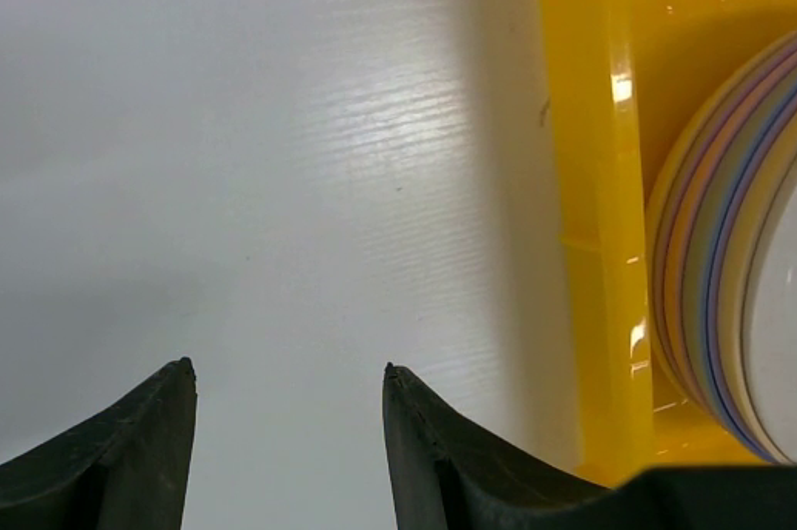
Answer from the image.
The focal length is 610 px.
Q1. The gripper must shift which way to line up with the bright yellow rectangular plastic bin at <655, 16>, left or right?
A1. right

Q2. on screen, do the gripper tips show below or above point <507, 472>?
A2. above

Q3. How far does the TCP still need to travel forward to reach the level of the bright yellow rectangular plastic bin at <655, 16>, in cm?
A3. 17.7

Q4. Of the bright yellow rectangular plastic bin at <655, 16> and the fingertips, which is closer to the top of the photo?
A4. the bright yellow rectangular plastic bin at <655, 16>

